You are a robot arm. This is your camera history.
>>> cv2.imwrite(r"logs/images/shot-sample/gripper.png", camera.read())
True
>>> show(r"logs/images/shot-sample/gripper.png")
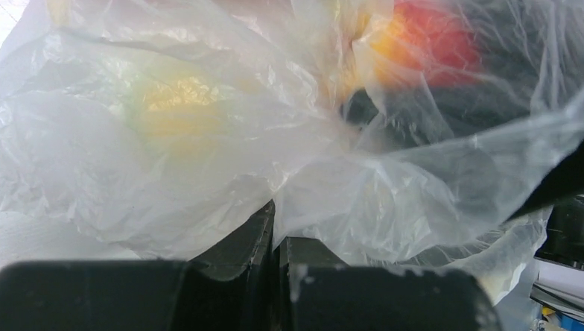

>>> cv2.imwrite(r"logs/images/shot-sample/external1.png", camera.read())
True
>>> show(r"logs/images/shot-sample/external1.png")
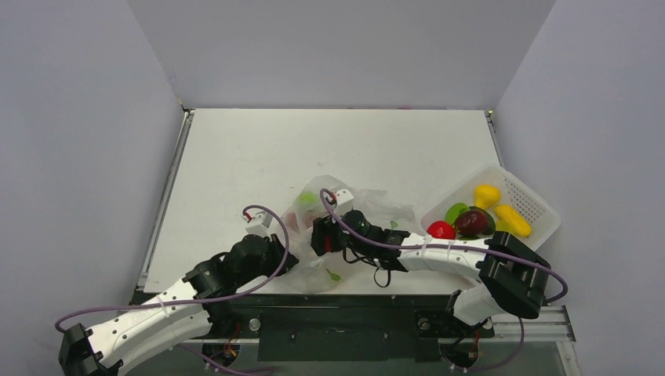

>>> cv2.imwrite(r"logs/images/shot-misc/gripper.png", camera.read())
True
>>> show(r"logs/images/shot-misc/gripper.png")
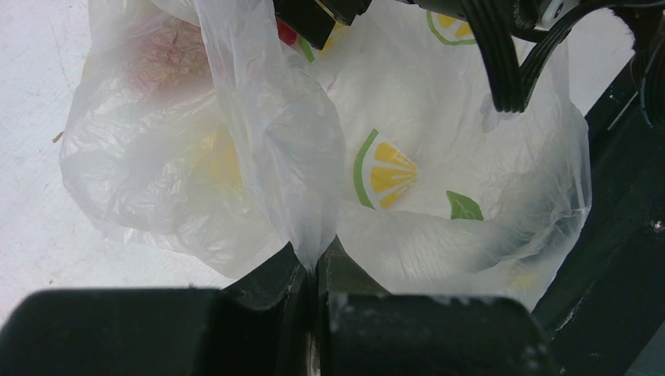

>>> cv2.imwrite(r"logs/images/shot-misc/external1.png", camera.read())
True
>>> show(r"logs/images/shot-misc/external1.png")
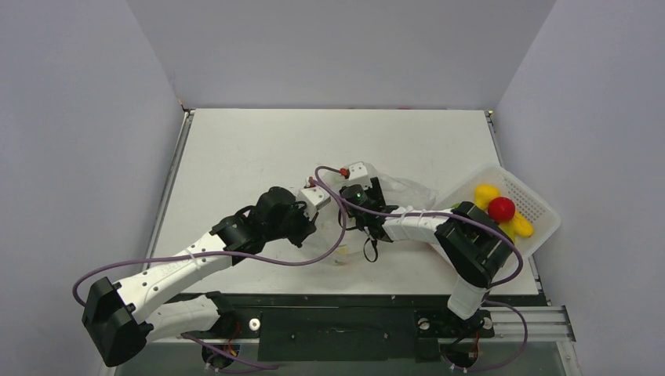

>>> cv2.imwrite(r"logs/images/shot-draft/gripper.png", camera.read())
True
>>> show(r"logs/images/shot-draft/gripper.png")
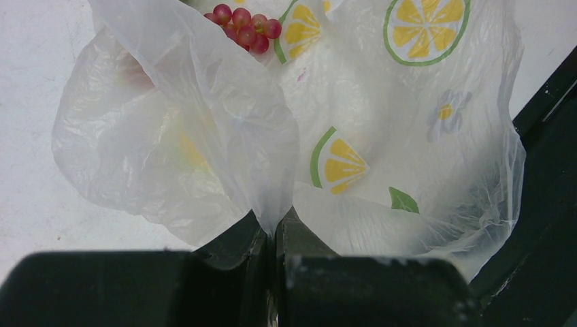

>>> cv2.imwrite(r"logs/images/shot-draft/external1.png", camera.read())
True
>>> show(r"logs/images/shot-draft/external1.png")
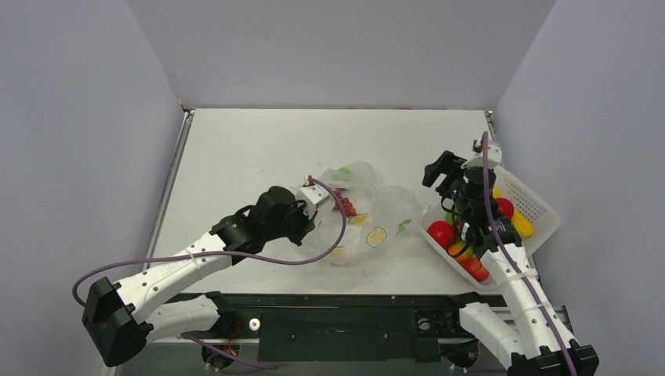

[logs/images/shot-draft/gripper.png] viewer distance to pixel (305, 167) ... 0.293 m
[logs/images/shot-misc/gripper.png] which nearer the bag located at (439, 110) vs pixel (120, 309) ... pixel (120, 309)
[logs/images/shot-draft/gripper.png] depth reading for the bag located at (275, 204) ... 0.119 m
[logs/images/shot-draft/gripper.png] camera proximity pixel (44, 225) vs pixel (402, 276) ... pixel (402, 276)
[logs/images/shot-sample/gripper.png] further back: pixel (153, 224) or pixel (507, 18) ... pixel (153, 224)
